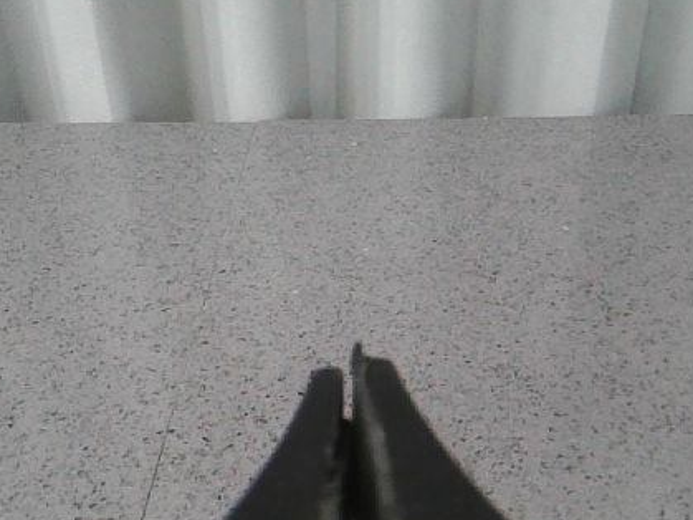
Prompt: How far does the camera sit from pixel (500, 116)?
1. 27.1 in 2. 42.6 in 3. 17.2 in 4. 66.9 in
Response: 1.

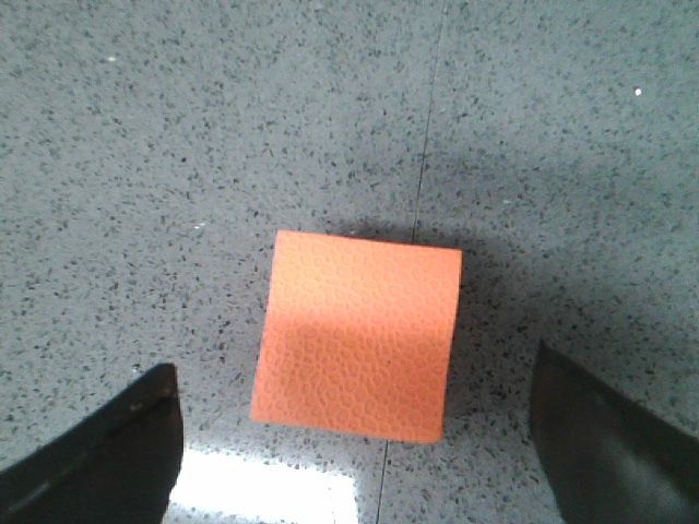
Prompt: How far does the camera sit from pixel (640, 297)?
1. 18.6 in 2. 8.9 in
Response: 2.

